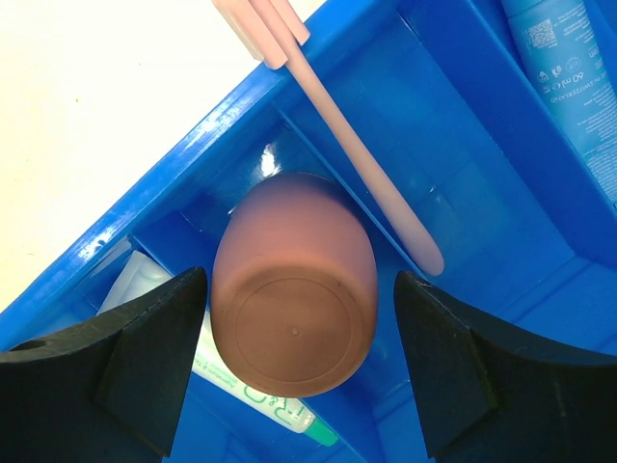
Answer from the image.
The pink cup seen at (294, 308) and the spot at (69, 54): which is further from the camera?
The spot at (69, 54)
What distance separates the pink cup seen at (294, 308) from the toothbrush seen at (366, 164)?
~6.8 cm
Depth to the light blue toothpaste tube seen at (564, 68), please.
~18.0 cm
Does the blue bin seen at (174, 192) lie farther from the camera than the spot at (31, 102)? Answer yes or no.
No
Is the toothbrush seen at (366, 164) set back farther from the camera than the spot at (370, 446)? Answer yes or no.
No
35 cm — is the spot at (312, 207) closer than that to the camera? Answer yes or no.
Yes
